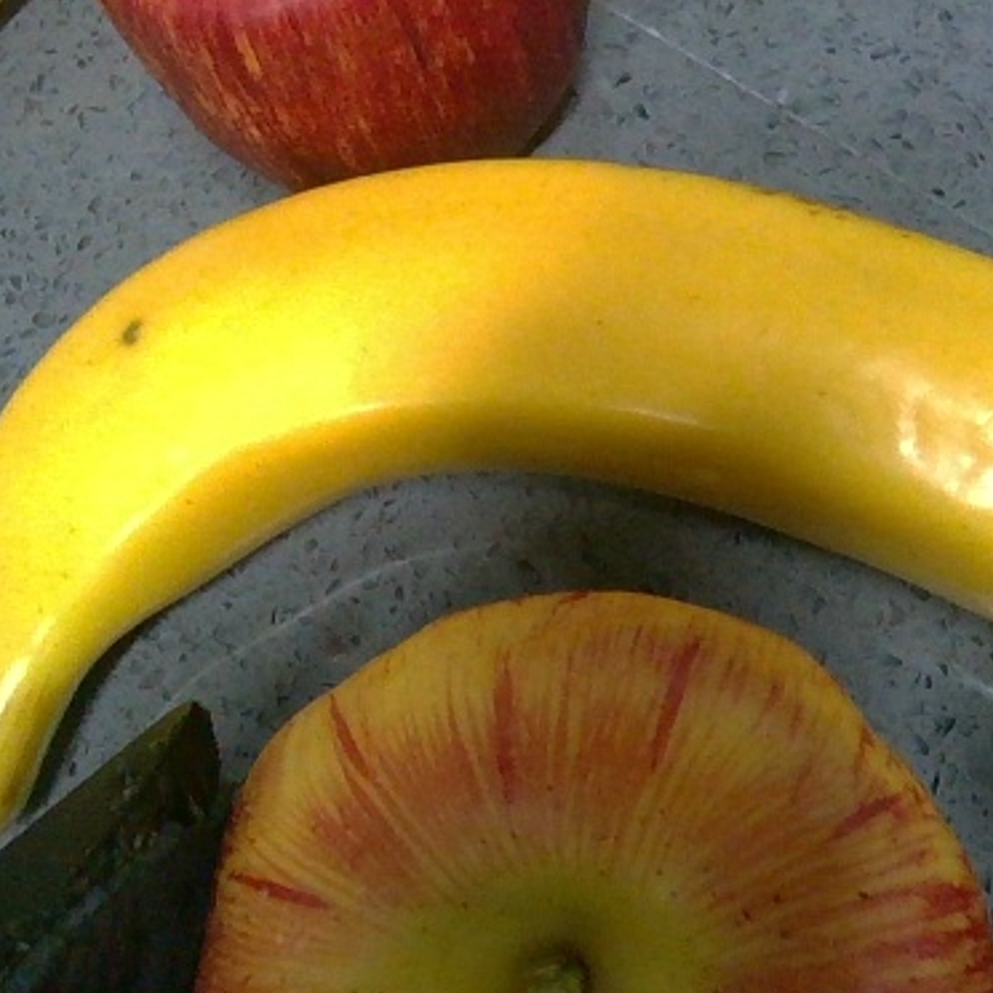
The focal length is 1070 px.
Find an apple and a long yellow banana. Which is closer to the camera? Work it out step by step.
Apple: pixel (588, 855), depth ≈ 7.9 cm
Long yellow banana: pixel (866, 388), depth ≈ 11.7 cm
Comparison: 7.9 < 11.7
Answer: apple
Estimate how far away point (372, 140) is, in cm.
13.9
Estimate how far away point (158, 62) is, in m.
0.134
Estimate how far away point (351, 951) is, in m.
0.079
